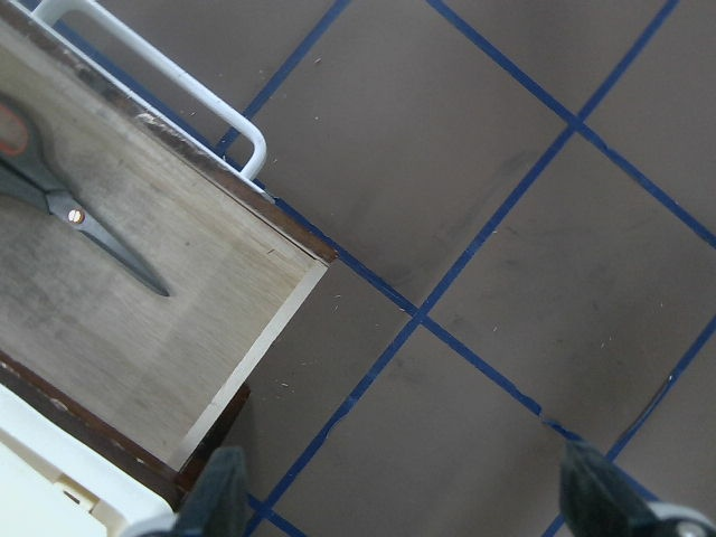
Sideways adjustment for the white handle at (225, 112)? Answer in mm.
100 left
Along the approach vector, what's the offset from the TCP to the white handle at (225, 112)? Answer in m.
0.188
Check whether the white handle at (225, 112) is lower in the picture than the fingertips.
no
